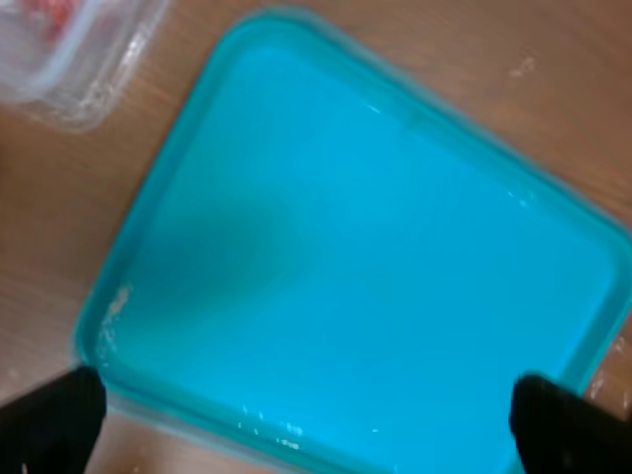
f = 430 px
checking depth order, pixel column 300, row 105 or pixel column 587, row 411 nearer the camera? The nearer one is pixel column 587, row 411.
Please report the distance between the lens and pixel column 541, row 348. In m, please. Close to 0.389 metres.
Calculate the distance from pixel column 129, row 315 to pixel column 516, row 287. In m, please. Approximately 0.318 metres.
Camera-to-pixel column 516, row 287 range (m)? Estimated at 0.375 metres.
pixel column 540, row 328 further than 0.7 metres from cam Nope.
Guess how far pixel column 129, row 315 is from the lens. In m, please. 0.307 metres, roughly.
